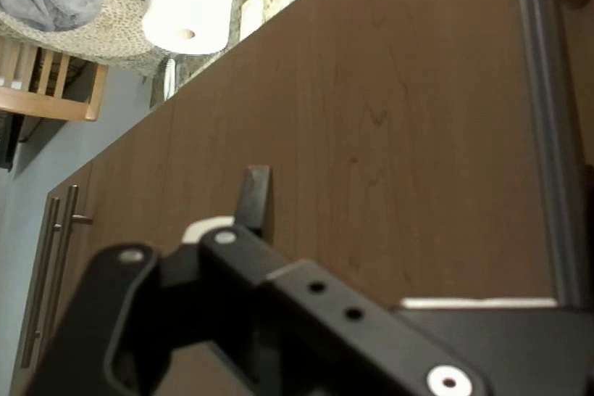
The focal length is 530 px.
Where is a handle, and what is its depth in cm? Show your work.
Location: (45, 241)
Opposite edges: (27, 368), (53, 197)
Apparent size = √((53 − 27)² + (368 − 197)²) = 173 px
True size ≈ 21.4 cm
Distance from the camera = focal length × true size ÷ apparent size = 530 × 21.4 ÷ 173 = 65.6 cm
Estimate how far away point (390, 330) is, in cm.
8.1
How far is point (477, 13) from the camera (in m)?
0.215
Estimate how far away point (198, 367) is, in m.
0.334
